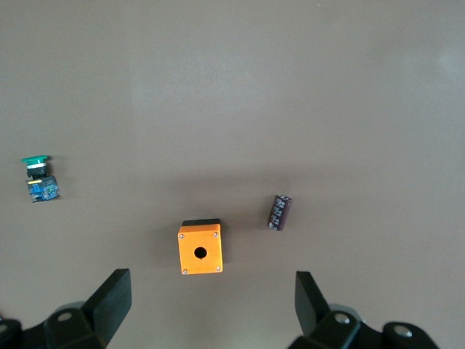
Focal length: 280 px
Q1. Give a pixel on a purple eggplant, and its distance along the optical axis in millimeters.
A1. no purple eggplant in view

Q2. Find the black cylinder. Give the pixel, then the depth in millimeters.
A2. x=280, y=211, 513 mm

